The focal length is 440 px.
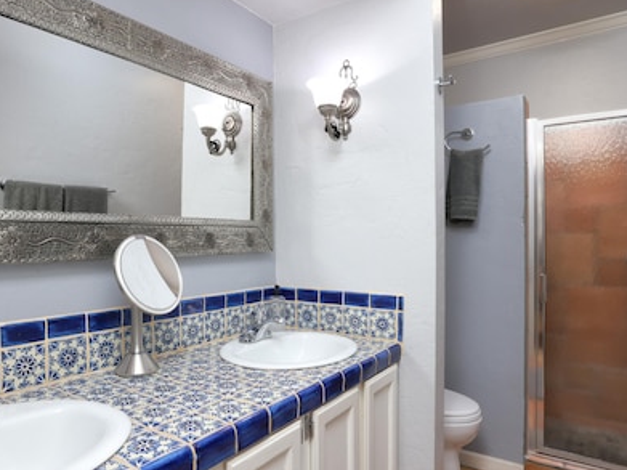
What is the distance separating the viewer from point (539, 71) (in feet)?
10.1

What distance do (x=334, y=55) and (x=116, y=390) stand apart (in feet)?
4.98

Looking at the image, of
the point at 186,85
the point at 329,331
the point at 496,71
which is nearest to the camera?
the point at 186,85

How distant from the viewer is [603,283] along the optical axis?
7.91ft

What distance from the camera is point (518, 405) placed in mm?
2313

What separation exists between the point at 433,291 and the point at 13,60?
149 centimetres

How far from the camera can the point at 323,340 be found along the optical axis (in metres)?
1.71

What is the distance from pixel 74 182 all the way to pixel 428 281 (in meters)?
1.24

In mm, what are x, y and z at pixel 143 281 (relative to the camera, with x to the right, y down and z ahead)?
(-512, 140, 1256)

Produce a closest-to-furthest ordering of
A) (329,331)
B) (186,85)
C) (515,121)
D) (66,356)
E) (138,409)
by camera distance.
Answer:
(138,409)
(66,356)
(186,85)
(329,331)
(515,121)

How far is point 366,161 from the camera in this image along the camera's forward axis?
1.78 m

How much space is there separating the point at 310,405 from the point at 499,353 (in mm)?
1564

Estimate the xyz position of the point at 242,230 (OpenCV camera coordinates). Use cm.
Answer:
(-30, -2, 178)

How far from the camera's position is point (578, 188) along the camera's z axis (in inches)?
96.9

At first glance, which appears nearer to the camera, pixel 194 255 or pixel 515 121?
pixel 194 255

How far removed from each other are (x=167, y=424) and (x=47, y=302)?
1.72 ft

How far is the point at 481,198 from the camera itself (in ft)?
7.92

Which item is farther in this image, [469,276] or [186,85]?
[469,276]

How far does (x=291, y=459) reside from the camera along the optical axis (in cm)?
107

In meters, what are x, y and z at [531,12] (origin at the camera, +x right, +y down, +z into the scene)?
(1.28, -1.32, 2.77)

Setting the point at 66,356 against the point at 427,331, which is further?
the point at 427,331

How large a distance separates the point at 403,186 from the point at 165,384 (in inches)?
43.3

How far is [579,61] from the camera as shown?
118 inches
